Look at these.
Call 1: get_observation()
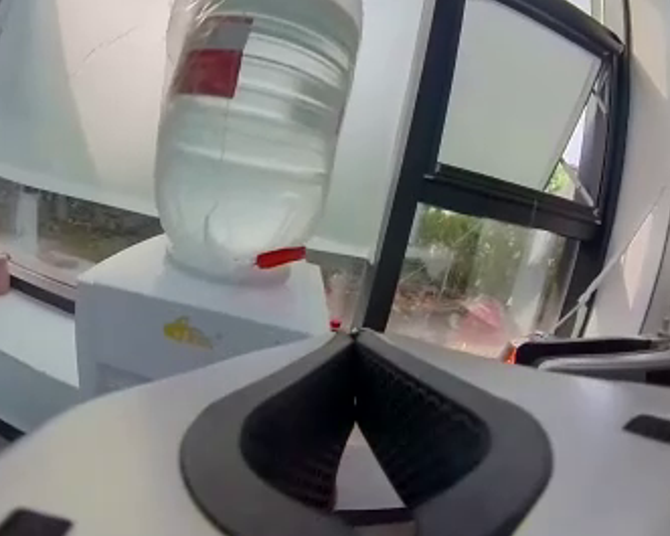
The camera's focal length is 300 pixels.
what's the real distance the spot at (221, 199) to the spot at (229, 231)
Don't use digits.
four centimetres

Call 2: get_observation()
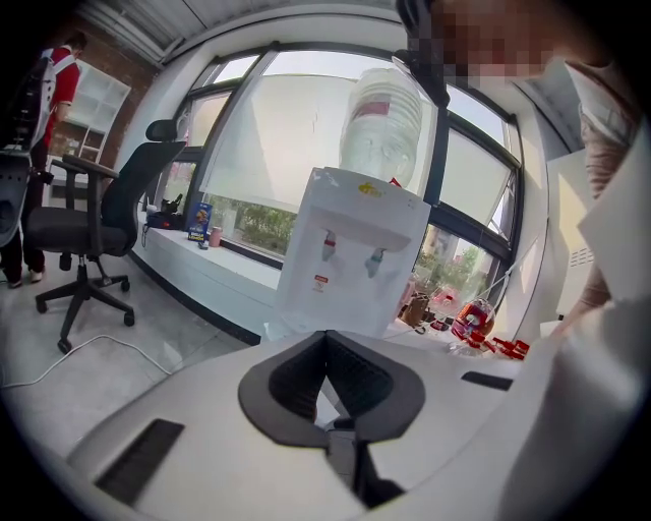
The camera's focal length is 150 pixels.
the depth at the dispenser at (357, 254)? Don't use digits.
thirty-five centimetres

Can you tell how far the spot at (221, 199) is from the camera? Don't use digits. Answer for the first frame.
thirty-two centimetres

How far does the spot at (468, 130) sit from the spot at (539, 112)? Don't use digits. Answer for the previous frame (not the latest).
thirty-six centimetres

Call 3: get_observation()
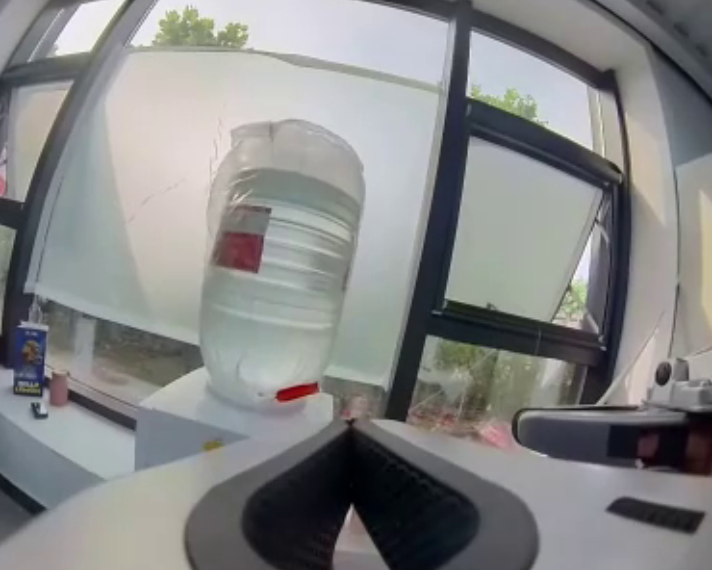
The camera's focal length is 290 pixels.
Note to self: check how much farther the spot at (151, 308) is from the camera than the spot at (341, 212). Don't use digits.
forty-nine centimetres

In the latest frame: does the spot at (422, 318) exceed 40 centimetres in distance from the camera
yep

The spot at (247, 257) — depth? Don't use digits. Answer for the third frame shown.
forty centimetres

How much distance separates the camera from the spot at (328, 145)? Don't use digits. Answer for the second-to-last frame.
ninety centimetres

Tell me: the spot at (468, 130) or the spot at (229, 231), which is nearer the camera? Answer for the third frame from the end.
the spot at (229, 231)

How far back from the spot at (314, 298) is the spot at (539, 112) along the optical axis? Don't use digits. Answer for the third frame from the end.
fifty centimetres

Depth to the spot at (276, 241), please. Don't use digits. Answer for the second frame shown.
one hundred five centimetres

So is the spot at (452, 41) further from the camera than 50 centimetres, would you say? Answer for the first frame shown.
yep

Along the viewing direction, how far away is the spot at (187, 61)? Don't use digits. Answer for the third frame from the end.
twenty-eight centimetres

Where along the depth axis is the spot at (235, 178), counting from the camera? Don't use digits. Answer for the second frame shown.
one hundred one centimetres

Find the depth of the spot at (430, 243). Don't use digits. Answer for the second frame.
ninety-eight centimetres

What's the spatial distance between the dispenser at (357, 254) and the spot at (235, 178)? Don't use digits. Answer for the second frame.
one hundred eighteen centimetres

